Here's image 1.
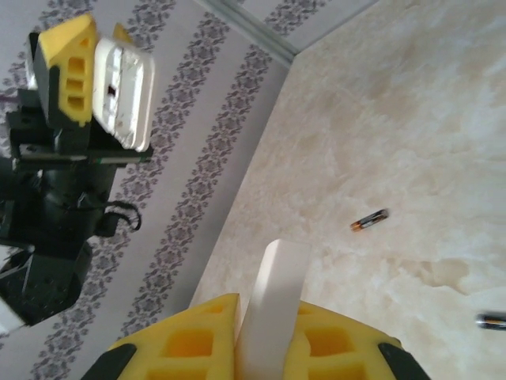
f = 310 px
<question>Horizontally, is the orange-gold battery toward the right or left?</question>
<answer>right</answer>
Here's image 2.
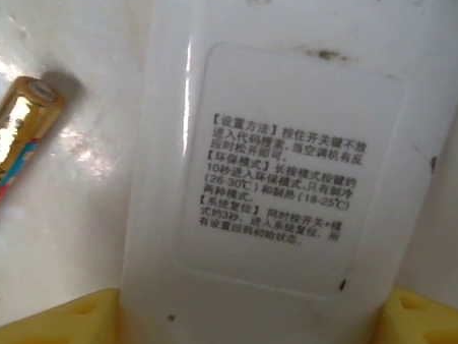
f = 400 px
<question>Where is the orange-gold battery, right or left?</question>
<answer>left</answer>
